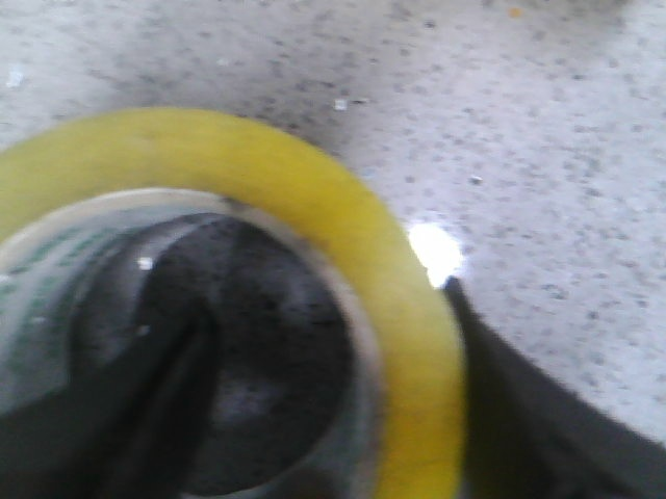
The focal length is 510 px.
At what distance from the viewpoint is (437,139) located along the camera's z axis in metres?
0.141

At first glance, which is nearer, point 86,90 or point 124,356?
point 124,356

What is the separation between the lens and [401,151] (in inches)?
5.54

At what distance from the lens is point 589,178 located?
0.464 ft

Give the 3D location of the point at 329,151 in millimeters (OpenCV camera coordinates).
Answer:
(-1, -21, 140)

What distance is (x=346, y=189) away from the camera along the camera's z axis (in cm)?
9.2

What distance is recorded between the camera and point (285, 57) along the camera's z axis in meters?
0.141

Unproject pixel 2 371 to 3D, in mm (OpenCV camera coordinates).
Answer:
(-71, 31, 110)

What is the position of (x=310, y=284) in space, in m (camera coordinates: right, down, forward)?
(-0.006, 0.016, 0.140)

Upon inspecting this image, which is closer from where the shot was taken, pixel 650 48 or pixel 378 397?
pixel 378 397

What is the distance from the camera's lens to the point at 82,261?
4.90 inches

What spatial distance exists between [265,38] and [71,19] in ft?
0.175

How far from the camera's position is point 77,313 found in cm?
13.8

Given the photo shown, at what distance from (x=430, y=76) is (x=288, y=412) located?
3.93 inches

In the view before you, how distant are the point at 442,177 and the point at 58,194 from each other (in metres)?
0.093

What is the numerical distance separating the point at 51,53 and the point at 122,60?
0.76 inches

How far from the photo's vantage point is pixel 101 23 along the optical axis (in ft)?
0.461

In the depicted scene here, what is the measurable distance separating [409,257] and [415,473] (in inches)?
1.51

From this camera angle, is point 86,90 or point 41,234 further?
point 86,90

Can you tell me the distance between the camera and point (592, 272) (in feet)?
0.462

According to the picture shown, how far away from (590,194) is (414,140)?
0.050 meters
